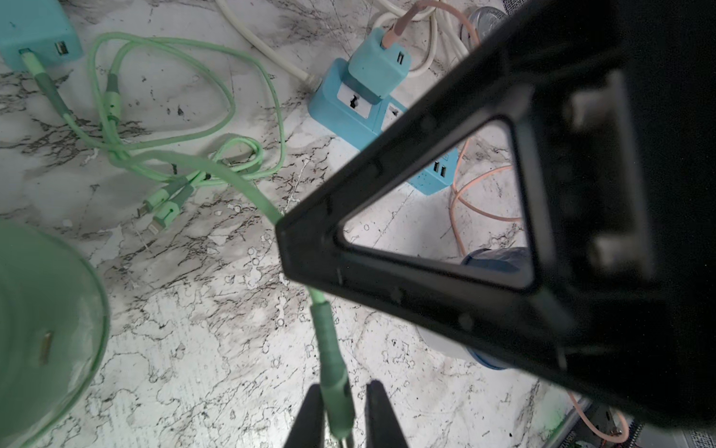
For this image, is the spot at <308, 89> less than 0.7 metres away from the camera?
Yes.

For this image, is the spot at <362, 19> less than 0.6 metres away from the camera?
Yes.

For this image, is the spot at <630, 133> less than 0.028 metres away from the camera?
No.

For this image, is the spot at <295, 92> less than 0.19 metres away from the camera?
No.

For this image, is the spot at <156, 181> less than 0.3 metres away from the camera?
Yes.

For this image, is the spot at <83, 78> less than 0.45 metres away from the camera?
Yes.

